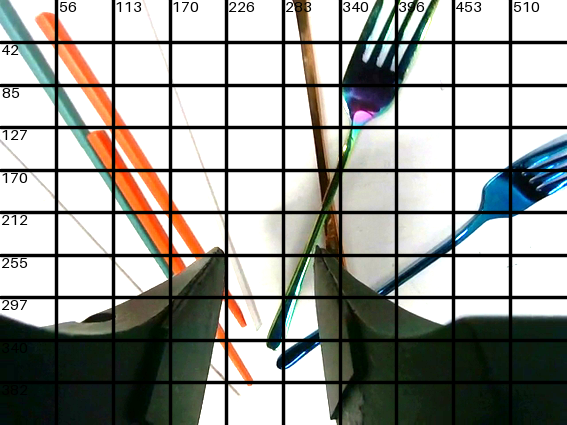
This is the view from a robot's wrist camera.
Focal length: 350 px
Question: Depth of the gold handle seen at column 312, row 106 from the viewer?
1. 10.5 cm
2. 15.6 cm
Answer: 2. 15.6 cm

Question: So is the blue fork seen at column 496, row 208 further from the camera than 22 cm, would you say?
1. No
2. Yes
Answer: 1. No

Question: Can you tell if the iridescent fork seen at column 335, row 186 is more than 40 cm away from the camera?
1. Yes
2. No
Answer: 2. No

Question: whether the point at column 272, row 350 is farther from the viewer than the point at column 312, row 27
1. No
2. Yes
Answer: 2. Yes

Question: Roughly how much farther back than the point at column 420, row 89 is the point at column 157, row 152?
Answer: 2.7 cm.

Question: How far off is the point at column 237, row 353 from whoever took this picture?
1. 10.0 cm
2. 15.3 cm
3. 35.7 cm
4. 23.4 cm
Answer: 4. 23.4 cm

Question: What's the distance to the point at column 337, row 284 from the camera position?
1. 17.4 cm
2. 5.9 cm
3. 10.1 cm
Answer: 3. 10.1 cm

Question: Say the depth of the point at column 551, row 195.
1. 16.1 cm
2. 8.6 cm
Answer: 1. 16.1 cm

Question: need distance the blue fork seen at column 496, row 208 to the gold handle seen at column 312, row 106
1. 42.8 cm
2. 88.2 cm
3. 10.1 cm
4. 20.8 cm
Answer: 3. 10.1 cm

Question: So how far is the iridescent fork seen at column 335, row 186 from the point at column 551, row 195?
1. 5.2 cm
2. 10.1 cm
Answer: 2. 10.1 cm

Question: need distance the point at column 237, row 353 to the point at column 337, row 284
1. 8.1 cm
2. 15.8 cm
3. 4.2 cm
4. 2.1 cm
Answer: 2. 15.8 cm

